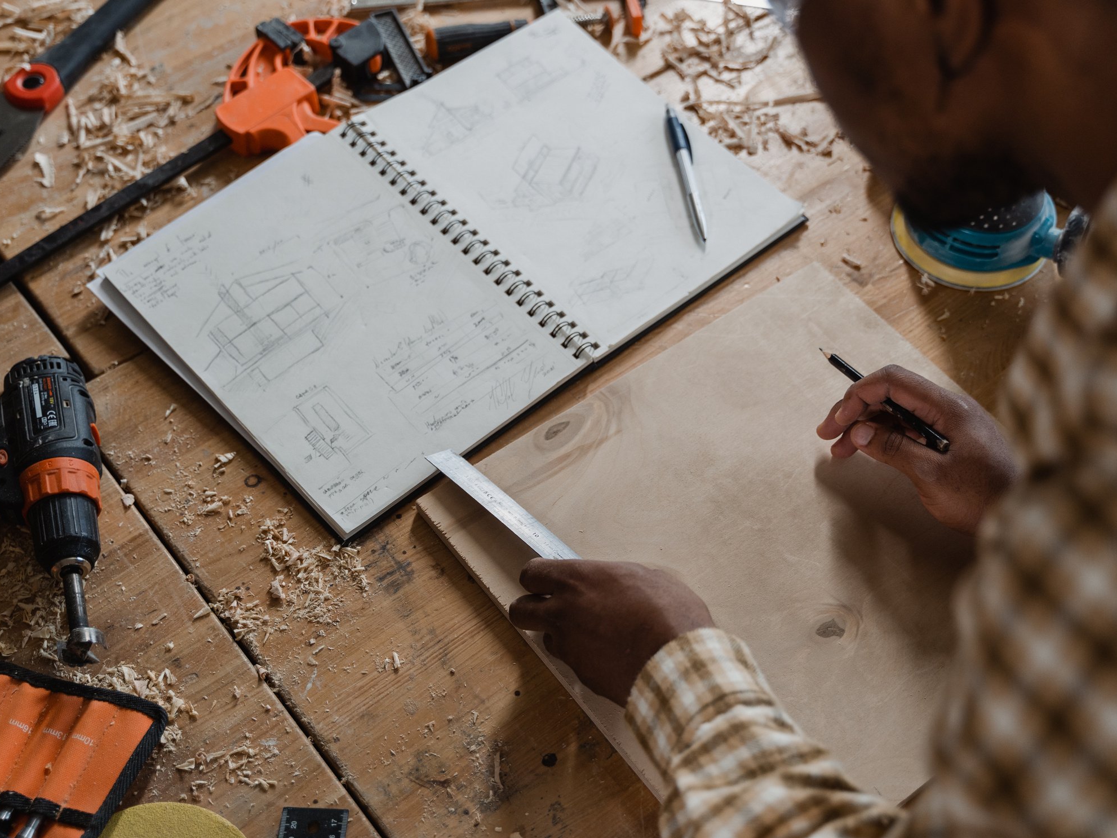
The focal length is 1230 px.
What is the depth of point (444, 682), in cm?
82.9
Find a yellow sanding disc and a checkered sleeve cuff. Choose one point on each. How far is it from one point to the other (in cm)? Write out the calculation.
Yellow sanding disc: pixel (951, 270), depth: about 99.5 cm
Checkered sleeve cuff: pixel (691, 690), depth: about 72.1 cm
Gap across the image: about 36.7 cm
Depth gap = 99.5 - 72.1 = 27.4 cm
Distance = sqrt(gap across the image^2 + depth gap^2) = sqrt(36.7^2 + 27.4^2) = 45.8 cm
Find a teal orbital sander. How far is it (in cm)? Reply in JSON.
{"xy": [991, 243], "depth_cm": 97.2}
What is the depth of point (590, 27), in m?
1.154
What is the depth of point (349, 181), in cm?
103.1
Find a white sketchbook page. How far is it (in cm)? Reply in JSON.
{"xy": [336, 326], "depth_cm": 96.0}
